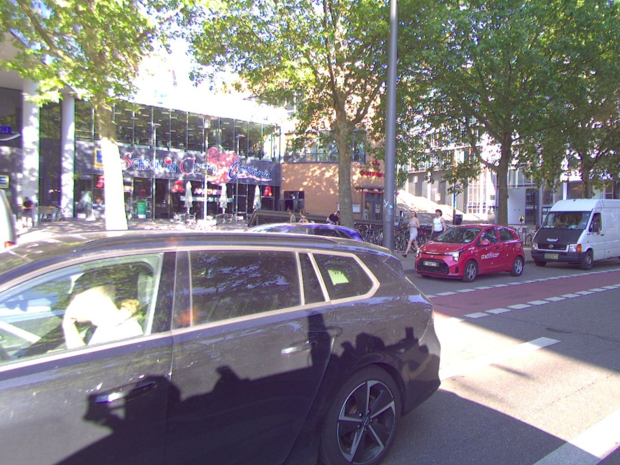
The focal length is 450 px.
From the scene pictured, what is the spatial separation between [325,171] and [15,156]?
25127 millimetres

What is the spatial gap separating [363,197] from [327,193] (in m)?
3.60

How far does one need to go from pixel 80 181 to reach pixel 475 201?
59053 mm

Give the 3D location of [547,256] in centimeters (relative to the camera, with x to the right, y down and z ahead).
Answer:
(838, 83, 1527)

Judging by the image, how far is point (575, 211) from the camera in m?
16.3

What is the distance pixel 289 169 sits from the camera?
46343 mm

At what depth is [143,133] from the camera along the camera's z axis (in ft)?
135

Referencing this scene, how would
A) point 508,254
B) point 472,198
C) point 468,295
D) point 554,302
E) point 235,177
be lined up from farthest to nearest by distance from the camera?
point 472,198
point 235,177
point 508,254
point 468,295
point 554,302

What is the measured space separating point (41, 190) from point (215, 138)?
51.1ft

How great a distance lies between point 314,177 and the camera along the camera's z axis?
45185 millimetres

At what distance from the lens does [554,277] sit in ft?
38.9

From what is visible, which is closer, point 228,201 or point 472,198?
point 228,201

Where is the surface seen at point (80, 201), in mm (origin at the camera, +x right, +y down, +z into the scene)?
(-18124, -2412, 37236)

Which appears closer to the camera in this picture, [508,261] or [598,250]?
[508,261]

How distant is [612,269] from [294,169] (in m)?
34.8

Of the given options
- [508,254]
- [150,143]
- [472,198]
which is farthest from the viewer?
[472,198]

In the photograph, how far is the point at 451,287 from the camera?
10.2 metres

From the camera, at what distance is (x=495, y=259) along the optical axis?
39.0ft

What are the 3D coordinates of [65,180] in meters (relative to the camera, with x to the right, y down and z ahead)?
(-18.43, -3.81, 35.63)

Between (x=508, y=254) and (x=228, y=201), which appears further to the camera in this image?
(x=228, y=201)

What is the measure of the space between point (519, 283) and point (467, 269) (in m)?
1.28

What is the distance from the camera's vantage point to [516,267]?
41.2ft

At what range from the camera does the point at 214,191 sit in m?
43.1
